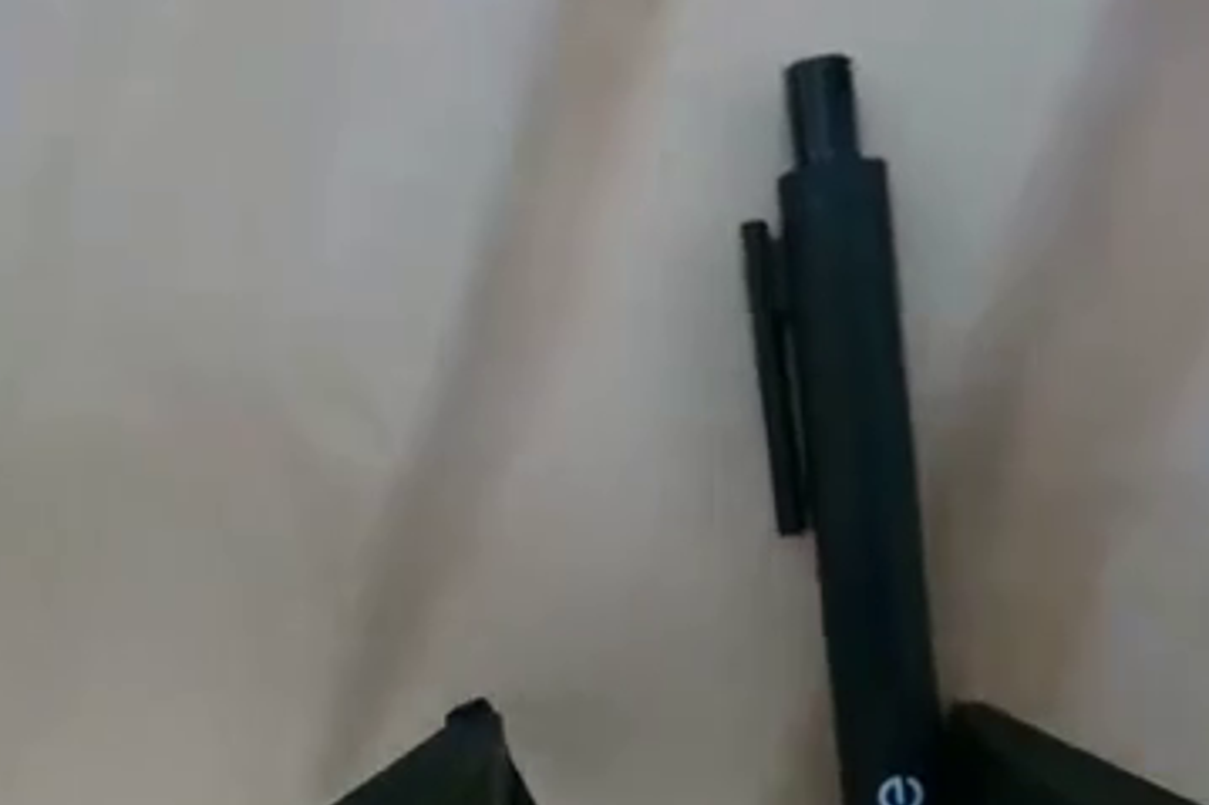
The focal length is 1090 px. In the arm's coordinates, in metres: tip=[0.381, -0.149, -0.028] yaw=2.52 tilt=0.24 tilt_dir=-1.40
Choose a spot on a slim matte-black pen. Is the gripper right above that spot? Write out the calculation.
Slim matte-black pen: pixel (880, 641)
Spot straight below the gripper: (716, 741)
Gap right in the picture ≈ 0.016 m
Gap up in the picture ≈ 0.012 m
Picture right, in the arm's axes = (cos(yaw), sin(yaw)) = (cos(2.52), sin(2.52)) = (-0.813, 0.582)
Picture up, in the arm's axes = (-sin(yaw), cos(yaw)) = (-0.582, -0.813)
Move = gap right × picture right + gap up × picture up = 0.016 × (-0.813, 0.582) + 0.012 × (-0.582, -0.813) = (-0.020, 0.000) m
New position = tip + move = (0.381, -0.149) + (-0.020, 0.000) = (0.361, -0.149) m
Distance to move = √((-0.020)² + 0.000²) = 0.02000 m
Lined up (within 0.02 m)? 0.02000 ≥ 0.02, so no
